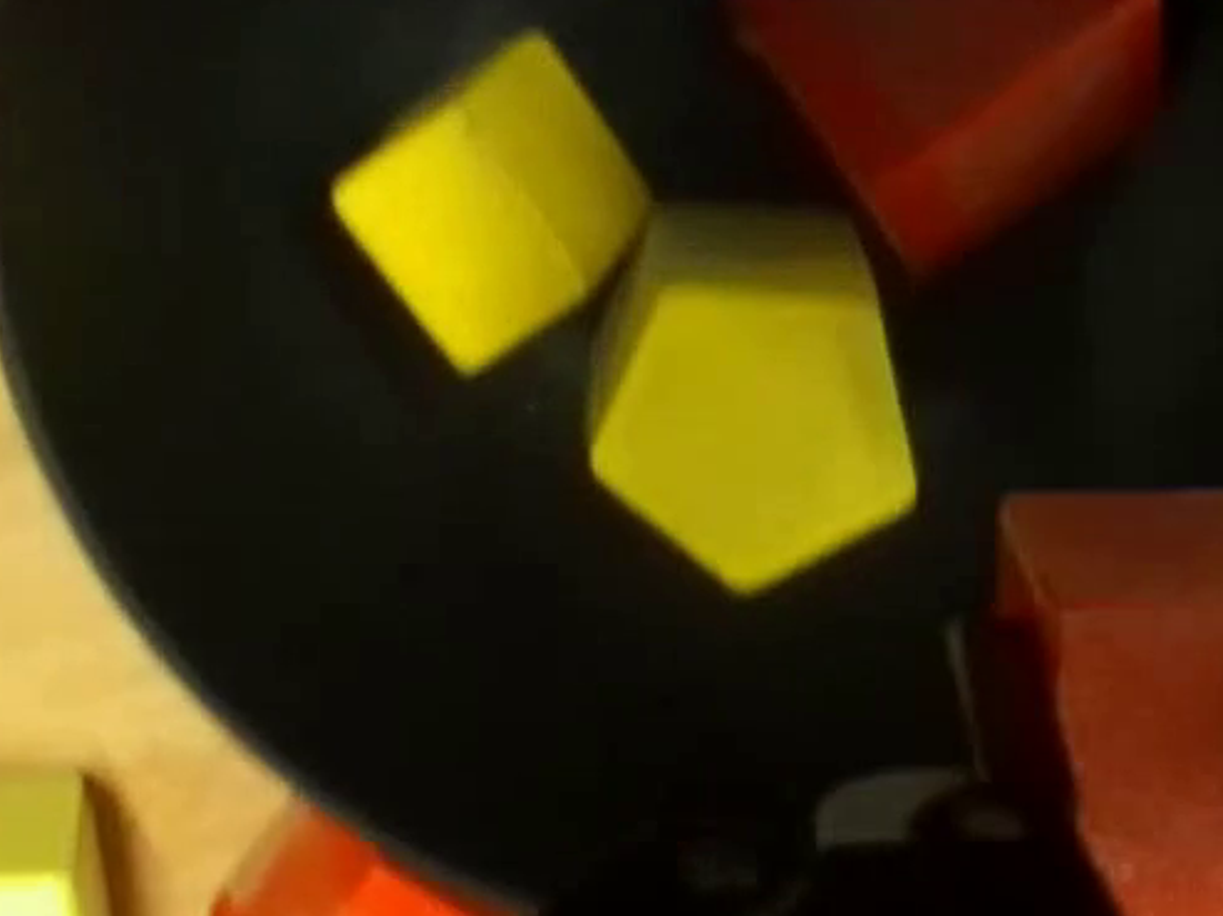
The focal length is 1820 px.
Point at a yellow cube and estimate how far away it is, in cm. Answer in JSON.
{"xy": [494, 194], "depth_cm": 22.5}
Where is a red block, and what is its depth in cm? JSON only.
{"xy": [946, 16], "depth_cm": 21.5}
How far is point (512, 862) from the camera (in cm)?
21.5
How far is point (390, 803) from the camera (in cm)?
21.1
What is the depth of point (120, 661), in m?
0.267
